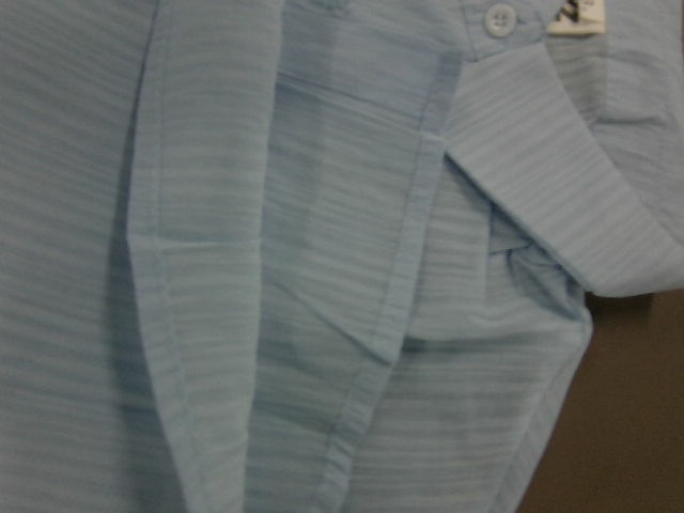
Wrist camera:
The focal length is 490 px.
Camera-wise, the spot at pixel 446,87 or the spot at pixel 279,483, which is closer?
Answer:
spot at pixel 279,483
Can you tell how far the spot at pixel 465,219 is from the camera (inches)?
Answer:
7.0
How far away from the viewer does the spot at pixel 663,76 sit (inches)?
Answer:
8.0
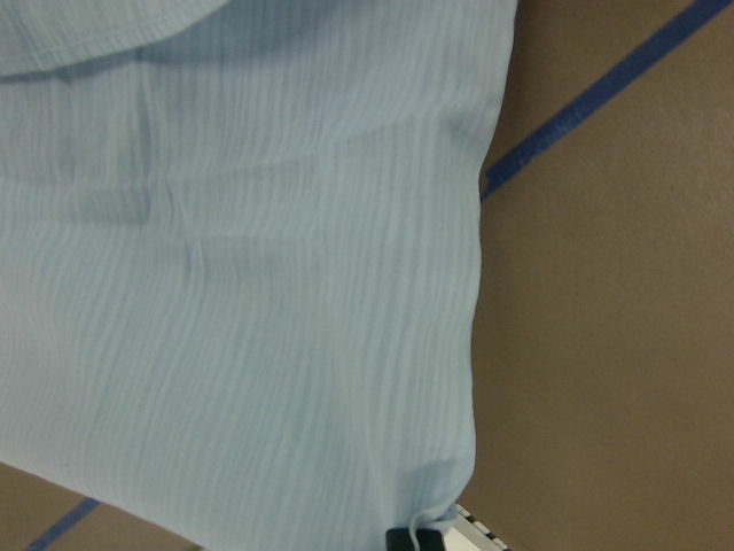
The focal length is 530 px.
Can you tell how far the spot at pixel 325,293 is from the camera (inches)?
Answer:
8.6
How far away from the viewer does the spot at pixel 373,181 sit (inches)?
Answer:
8.1
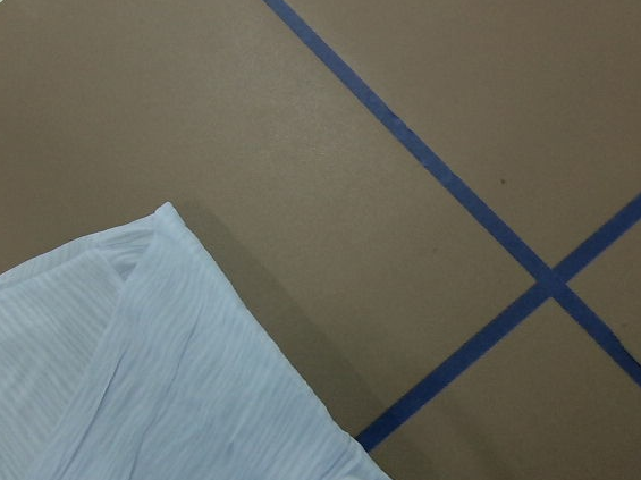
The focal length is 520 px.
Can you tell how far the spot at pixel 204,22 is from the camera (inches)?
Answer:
14.2
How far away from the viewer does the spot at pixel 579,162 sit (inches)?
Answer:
11.6
